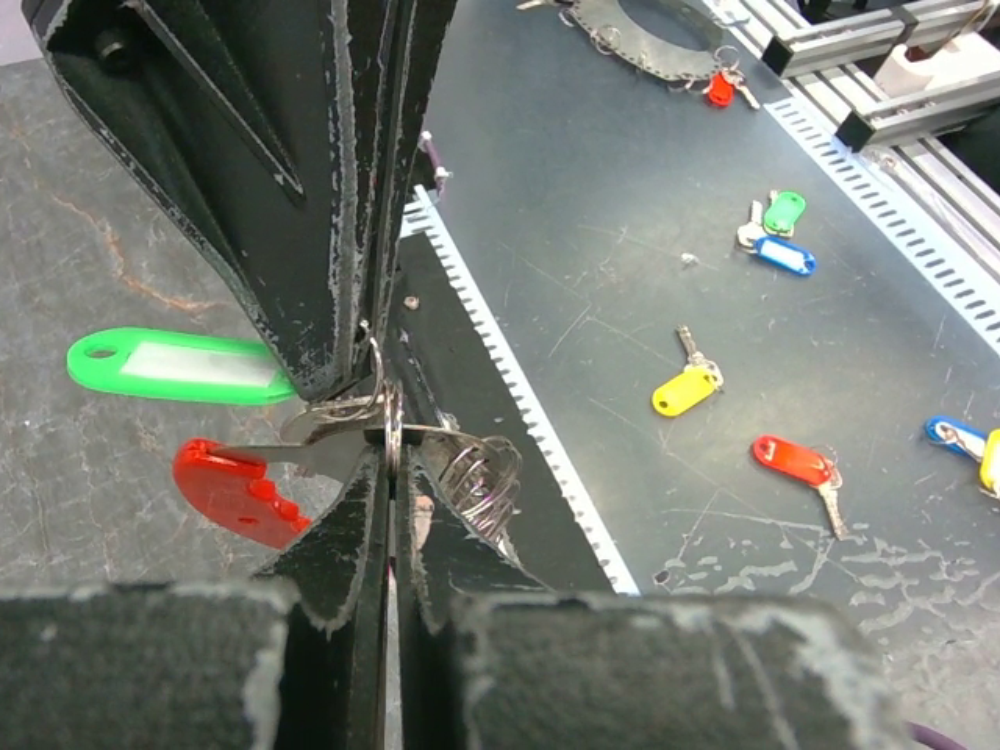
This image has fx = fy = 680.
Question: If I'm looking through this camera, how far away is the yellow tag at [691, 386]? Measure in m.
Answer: 0.459

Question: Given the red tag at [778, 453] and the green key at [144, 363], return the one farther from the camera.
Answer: red tag

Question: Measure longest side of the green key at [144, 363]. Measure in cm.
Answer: 4.3

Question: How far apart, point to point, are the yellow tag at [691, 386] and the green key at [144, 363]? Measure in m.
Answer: 0.410

